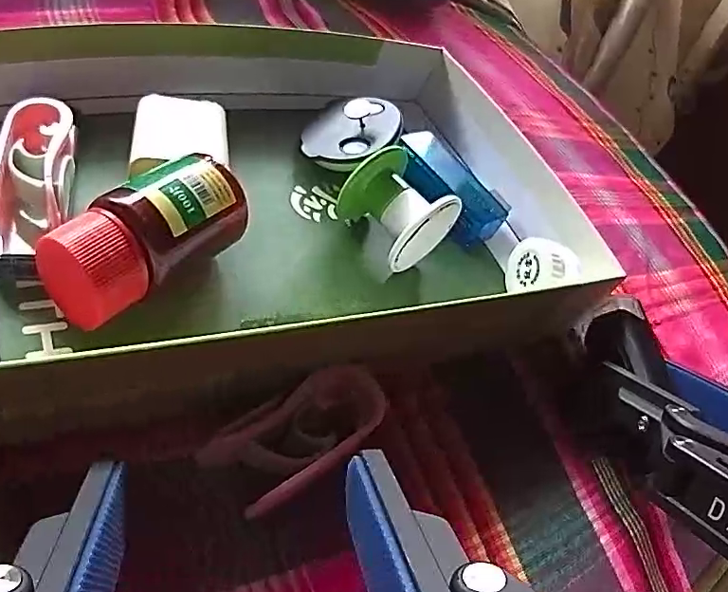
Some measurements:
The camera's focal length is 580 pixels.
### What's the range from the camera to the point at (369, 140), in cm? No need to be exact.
22 centimeters.

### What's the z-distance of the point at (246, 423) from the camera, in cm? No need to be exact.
Looks like 14 centimeters.

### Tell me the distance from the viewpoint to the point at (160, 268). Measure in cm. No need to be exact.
Close to 14 centimeters.

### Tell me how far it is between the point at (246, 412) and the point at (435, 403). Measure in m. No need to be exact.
~0.06 meters

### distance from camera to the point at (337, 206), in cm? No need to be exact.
Depth: 20 centimeters.

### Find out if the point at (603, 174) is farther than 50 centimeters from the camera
No.

